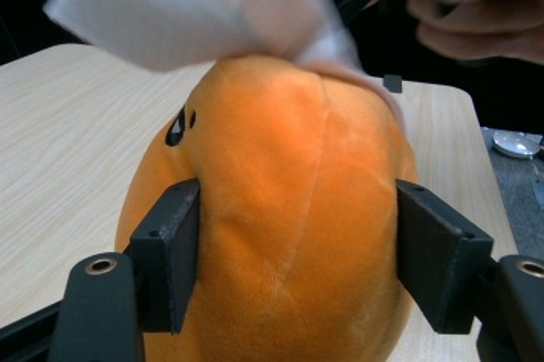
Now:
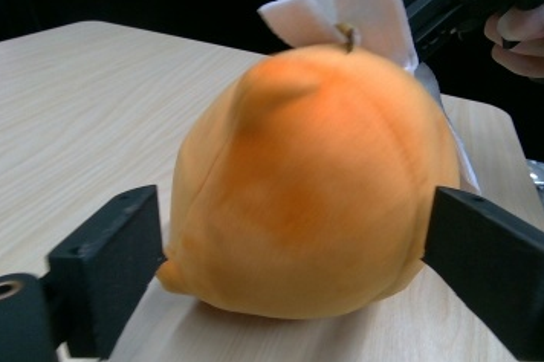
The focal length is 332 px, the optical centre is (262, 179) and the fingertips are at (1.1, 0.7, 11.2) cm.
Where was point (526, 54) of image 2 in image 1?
[457, 30]
